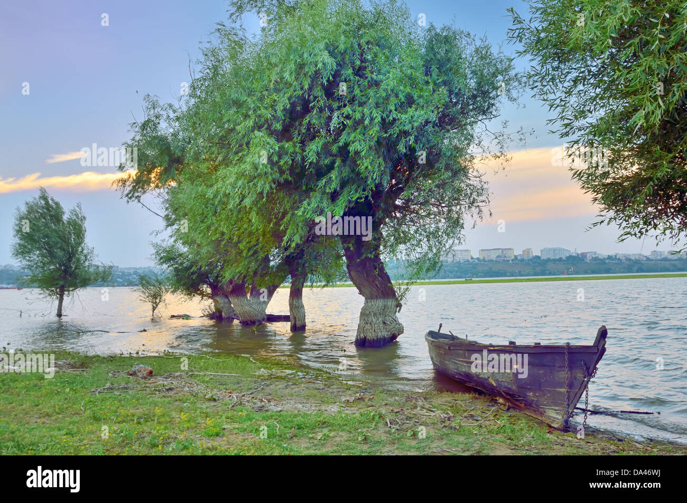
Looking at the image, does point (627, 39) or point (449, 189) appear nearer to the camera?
point (627, 39)

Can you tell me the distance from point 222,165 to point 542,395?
48.1 ft

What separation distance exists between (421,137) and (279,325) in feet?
76.8

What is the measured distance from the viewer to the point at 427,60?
18.5 metres

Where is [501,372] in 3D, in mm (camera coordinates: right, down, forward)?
(3961, 3015, 11656)

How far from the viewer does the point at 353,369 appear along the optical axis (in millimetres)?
17953

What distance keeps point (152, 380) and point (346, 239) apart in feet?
32.0

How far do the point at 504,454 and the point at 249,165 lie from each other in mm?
11804

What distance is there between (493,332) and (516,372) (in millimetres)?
23093

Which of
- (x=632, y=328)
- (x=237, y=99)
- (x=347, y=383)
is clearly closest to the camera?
(x=347, y=383)

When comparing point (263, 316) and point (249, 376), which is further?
point (263, 316)

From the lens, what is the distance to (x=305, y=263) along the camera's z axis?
23.8 meters

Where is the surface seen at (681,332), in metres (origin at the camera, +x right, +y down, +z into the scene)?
(21.07, 5.04, 29.05)

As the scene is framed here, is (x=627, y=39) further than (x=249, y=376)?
No

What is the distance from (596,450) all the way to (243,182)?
12.7m

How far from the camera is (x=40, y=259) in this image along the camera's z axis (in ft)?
161

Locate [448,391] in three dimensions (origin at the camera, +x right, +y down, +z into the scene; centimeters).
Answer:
(313, 414, 1383)

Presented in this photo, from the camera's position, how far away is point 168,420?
29.1 ft

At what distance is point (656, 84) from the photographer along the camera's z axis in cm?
895

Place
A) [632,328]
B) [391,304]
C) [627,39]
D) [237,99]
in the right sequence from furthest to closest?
[632,328] → [391,304] → [237,99] → [627,39]

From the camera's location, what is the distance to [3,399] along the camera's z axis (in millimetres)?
10750

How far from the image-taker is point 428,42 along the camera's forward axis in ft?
61.1

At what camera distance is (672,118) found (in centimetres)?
989
